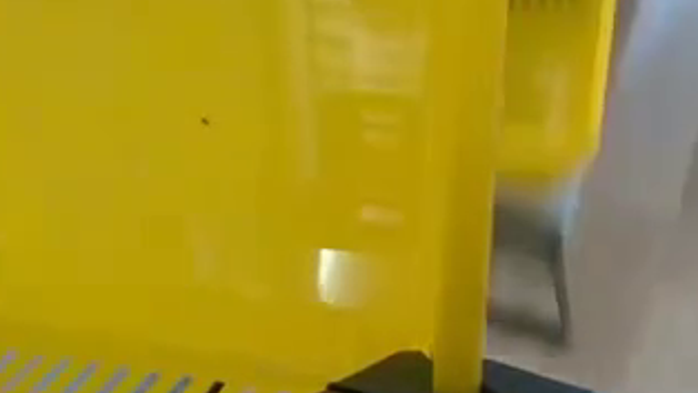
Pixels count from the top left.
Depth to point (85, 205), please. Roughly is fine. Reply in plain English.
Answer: Seen from the camera, point (85, 205) lies at a depth of 21 centimeters.
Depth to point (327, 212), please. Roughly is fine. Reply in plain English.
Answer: Seen from the camera, point (327, 212) lies at a depth of 19 centimeters.
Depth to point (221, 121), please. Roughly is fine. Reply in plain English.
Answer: Seen from the camera, point (221, 121) lies at a depth of 20 centimeters.
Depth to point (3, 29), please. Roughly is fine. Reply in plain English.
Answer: Seen from the camera, point (3, 29) lies at a depth of 21 centimeters.
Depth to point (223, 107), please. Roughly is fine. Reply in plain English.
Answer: Seen from the camera, point (223, 107) lies at a depth of 20 centimeters.
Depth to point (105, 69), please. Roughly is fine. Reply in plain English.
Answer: Seen from the camera, point (105, 69) lies at a depth of 20 centimeters.
